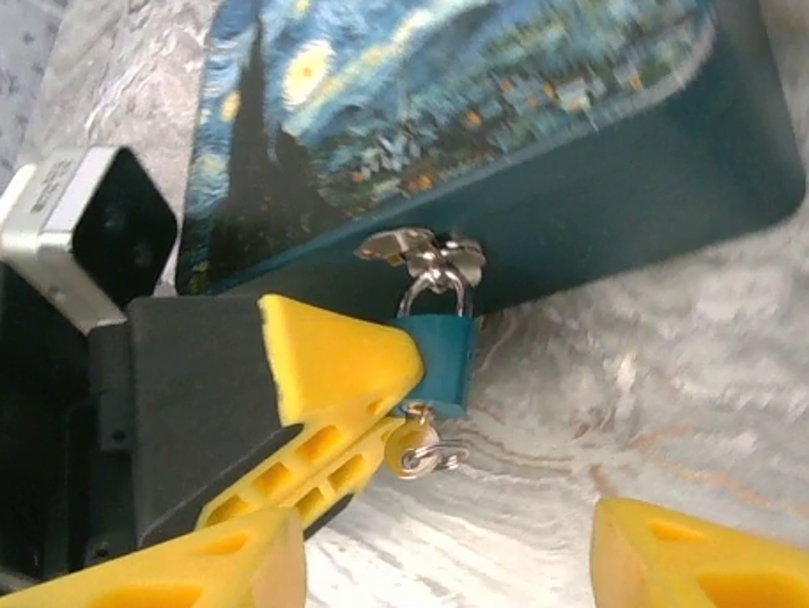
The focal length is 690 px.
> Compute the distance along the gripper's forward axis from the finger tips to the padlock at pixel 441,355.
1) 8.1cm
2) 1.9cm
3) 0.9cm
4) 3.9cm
1
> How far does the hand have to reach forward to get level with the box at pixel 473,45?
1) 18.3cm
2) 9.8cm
2
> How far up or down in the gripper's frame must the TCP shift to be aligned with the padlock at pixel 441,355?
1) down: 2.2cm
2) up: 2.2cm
1
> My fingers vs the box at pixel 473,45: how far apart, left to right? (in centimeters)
right: 0.7cm
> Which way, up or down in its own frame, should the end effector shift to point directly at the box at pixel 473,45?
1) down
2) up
2
